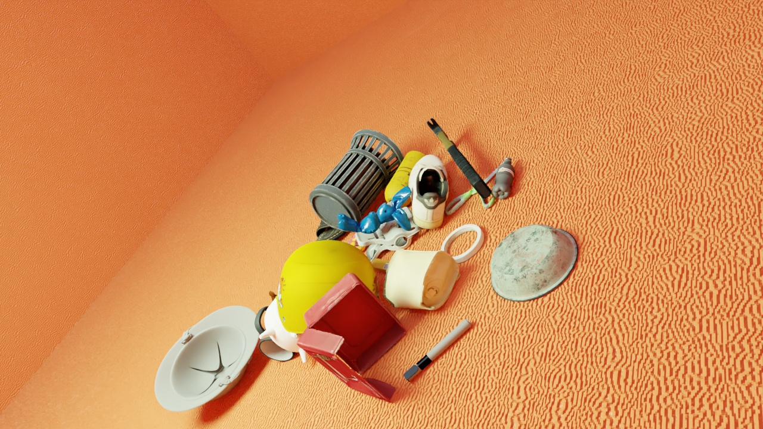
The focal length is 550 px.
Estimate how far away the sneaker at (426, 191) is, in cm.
122.4
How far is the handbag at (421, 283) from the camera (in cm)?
102.5
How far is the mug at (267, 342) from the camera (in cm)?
118.6
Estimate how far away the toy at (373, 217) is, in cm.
119.3
